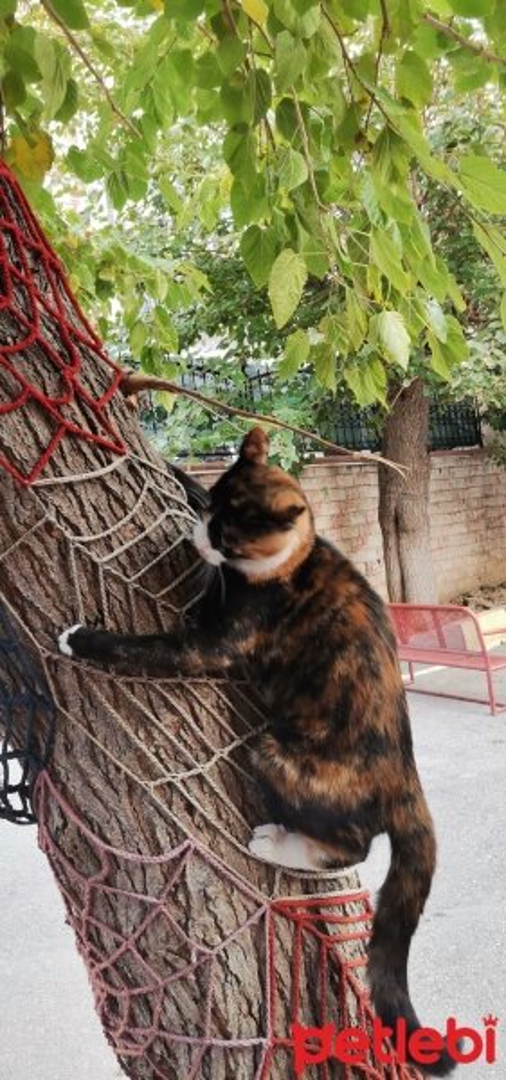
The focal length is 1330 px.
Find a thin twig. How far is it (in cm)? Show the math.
Pixel: (164, 384)
Edges: (125, 373), (402, 467)
Span in the image = √((402 − 125)² + (467 − 373)²) = 293 px
Actual span ≈ 26.7 cm
Distance from the camera = focal length × actual span ÷ span in the image = 1330 × 26.7 ÷ 293 = 121.2 cm
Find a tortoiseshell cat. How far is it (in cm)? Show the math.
Pixel: (308, 699)
Edges: (222, 477), (449, 1066)
Span in the image = √((449 − 222)² + (1066 − 477)²) = 631 px
Actual span ≈ 57.3 cm
Distance from the camera = focal length × actual span ÷ span in the image = 1330 × 57.3 ÷ 631 = 120.8 cm
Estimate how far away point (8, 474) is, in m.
1.092
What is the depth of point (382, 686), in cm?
121.4
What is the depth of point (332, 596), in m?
1.250
